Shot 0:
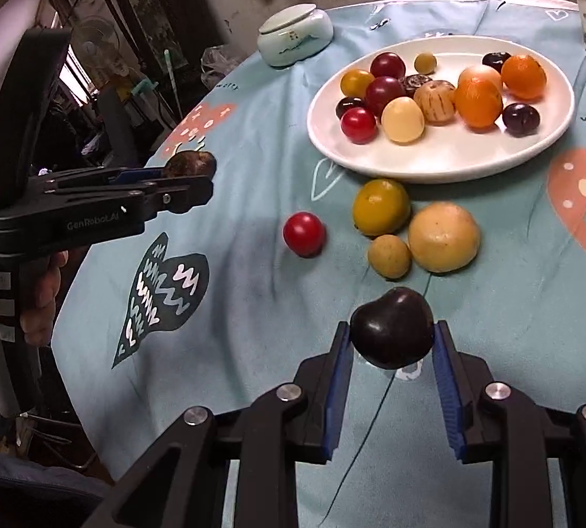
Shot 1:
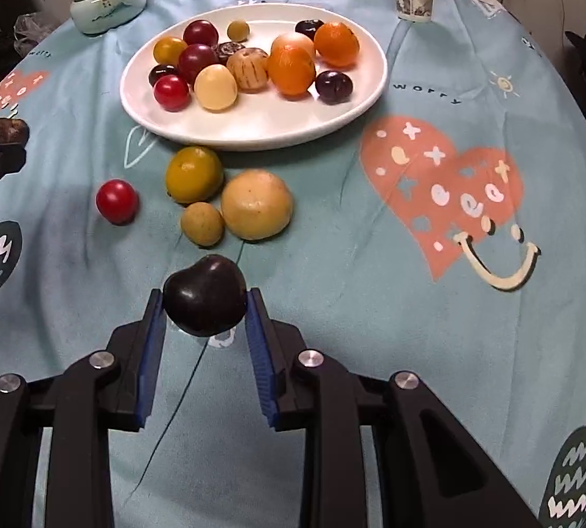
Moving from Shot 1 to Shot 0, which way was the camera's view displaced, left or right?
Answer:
left
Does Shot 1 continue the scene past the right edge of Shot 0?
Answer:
yes
